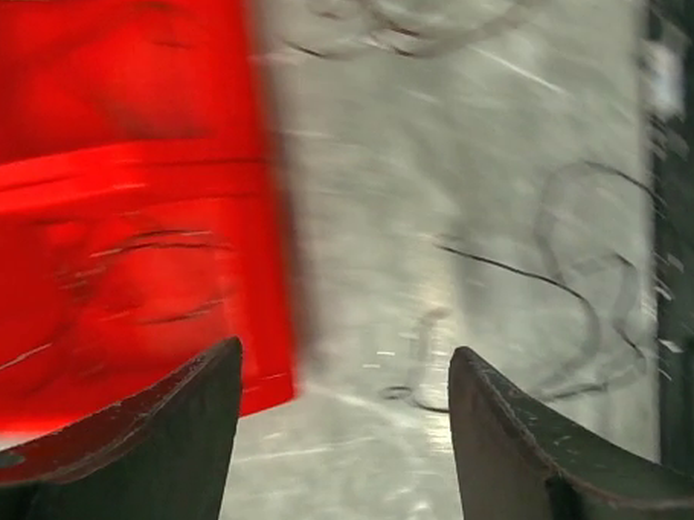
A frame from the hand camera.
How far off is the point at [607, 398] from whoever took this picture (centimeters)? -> ~28.0 centimeters
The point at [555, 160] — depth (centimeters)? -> ~27.8 centimeters
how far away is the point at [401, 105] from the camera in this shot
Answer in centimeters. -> ~29.9 centimeters
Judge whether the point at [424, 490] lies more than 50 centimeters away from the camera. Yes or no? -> No
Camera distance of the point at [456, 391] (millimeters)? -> ~140 millimeters
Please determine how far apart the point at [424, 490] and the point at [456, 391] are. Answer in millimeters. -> ~198 millimeters
